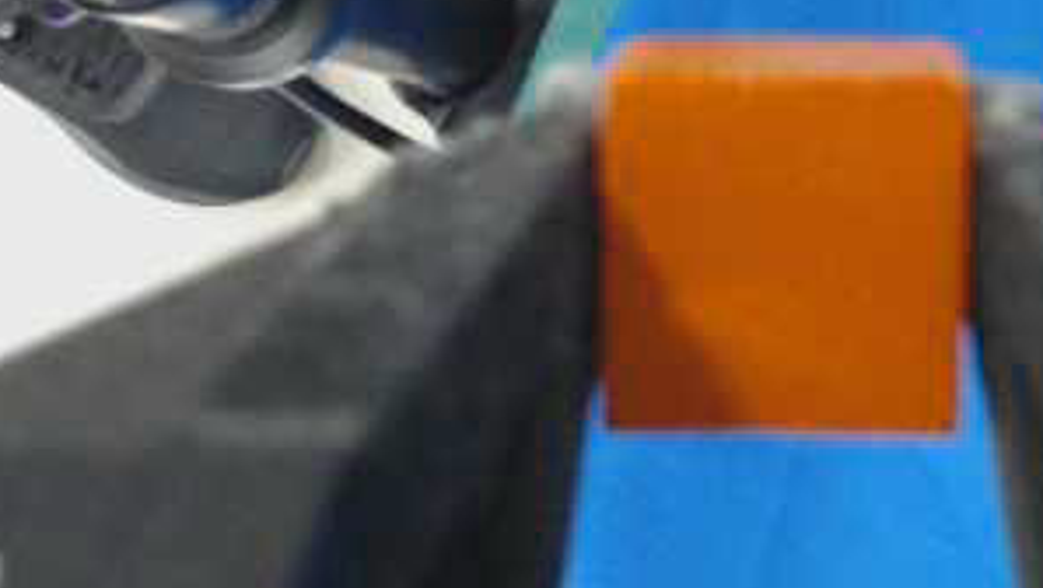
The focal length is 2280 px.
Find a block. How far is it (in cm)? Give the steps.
Position in the image: (785, 232)
Edge pixels: (787, 40), (787, 432)
Size in the image = 432 - 40 = 392 px
True size: about 2.5 cm
Depth = focal length * true size / size in the image = 2280 * 2.5 / 392 = 14.5 cm
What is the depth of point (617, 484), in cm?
42.4
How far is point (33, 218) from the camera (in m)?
1.312
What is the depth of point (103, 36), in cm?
127.5
